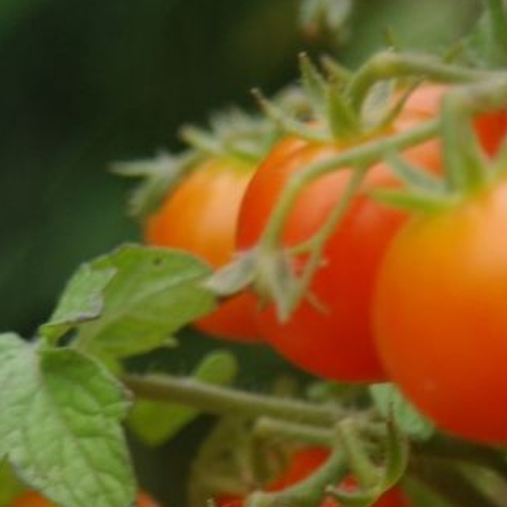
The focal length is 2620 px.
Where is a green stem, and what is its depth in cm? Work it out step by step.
Pixel: (233, 400)
Edge pixels: (123, 383), (348, 416)
Size in pixels = √((348 − 123)² + (416 − 383)²) = 227 px
Real size ≈ 2.5 cm
Depth = focal length × real size / size in pixels = 2620 × 2.5 / 227 = 28.9 cm
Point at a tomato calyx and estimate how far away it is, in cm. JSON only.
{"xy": [308, 496], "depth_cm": 27.7}
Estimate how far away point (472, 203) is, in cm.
23.0
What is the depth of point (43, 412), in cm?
25.8
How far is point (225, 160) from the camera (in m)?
0.305
